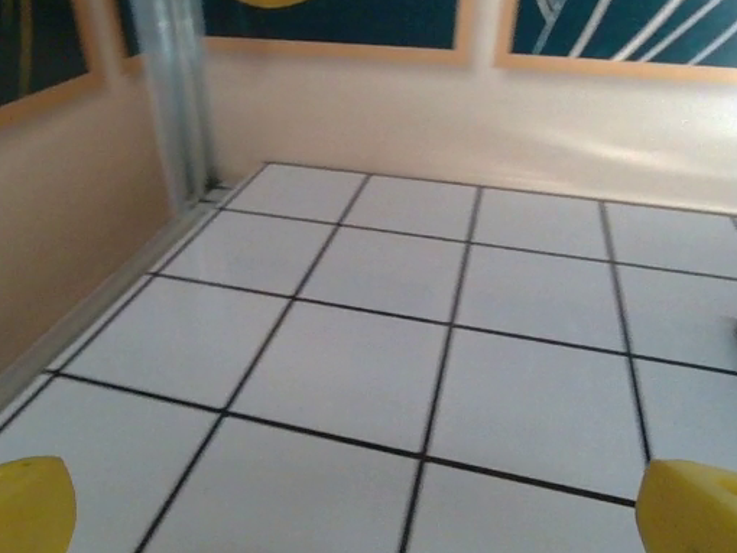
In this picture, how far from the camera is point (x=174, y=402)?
284 mm.
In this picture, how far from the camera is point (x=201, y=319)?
339 mm.
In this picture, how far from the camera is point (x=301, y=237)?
423 mm.
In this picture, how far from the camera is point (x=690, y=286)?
379 mm.
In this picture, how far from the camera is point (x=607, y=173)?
471 mm.
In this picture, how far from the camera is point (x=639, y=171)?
465 mm.
